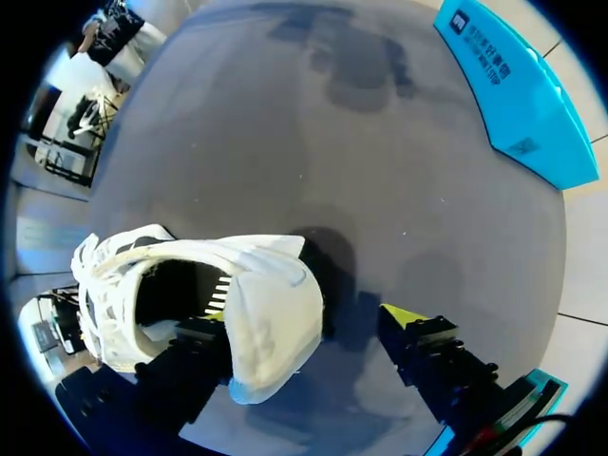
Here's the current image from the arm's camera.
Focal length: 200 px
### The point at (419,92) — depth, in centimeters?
17.5 cm.

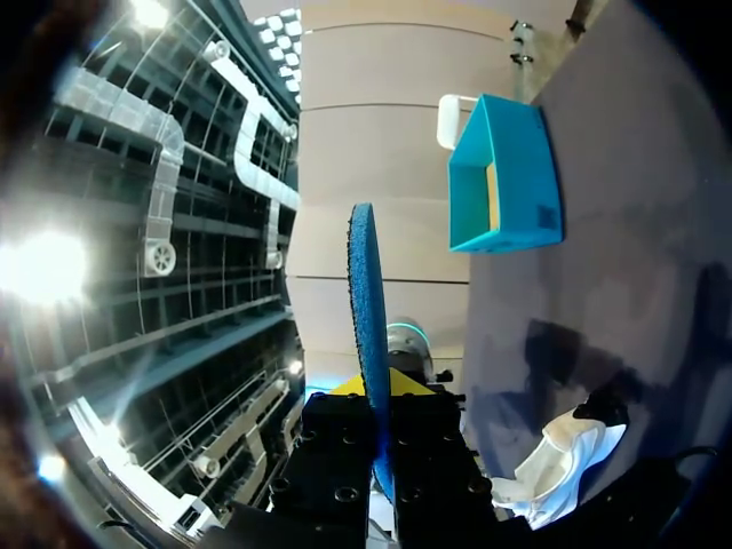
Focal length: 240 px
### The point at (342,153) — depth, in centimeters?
170.2 cm.

